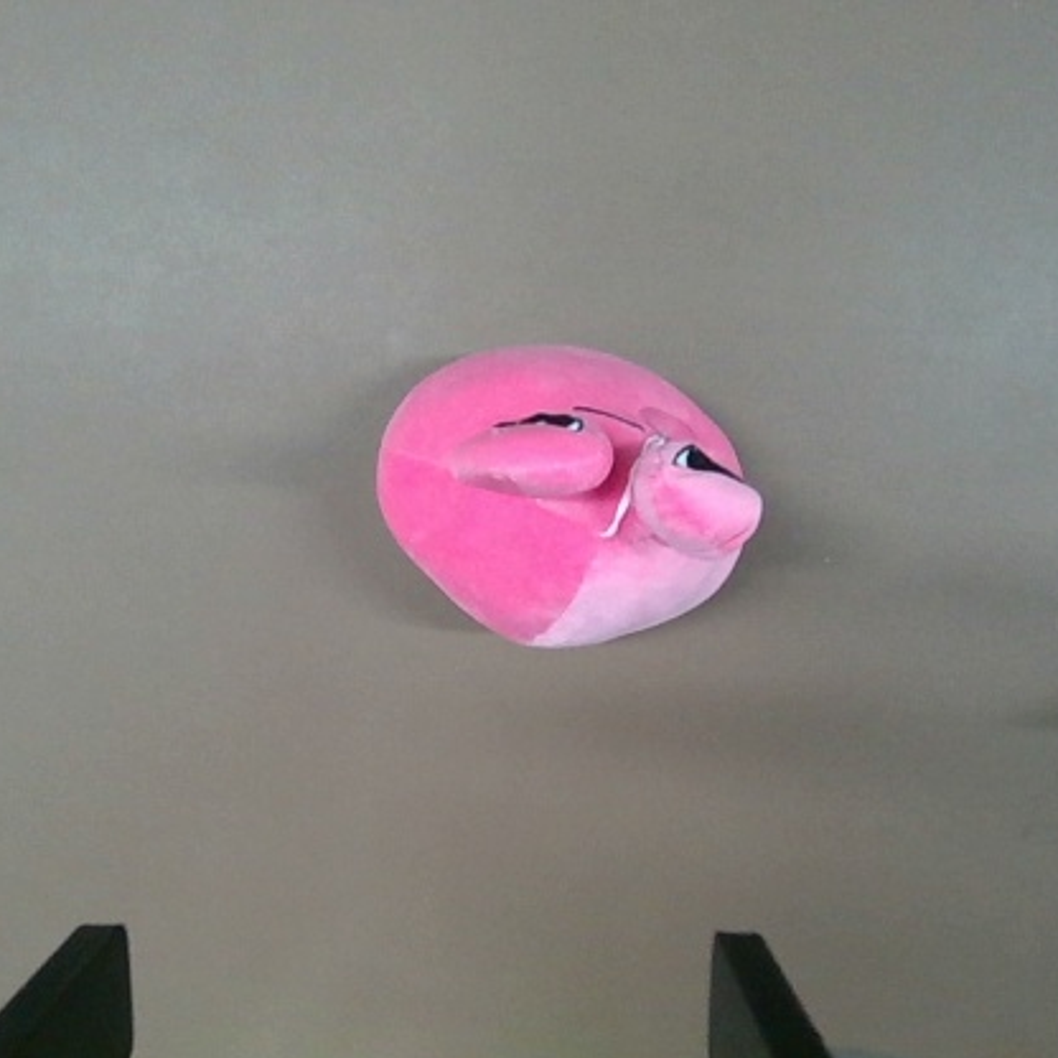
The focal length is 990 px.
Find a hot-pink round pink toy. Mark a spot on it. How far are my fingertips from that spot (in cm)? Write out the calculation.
Where the fingertips would meet: at (421, 994), depth ≈ 16.4 cm
Hot-pink round pink toy: at (553, 494), depth ≈ 38.8 cm
Ahead = object depth - fingertip depth = 38.8 - 16.4 = 22.4 cm
Right of the fingertips ≈ 3.8 cm
Down from the fingertips ≈ -11.2 cm
Distance = sqrt(ahead^2 + right^2 + down^2) = sqrt(22.4^2 + 3.8^2 + (-11.2)^2) = 25.3 cm
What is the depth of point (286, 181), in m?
0.53
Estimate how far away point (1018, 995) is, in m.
0.62
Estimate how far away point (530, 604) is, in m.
0.45
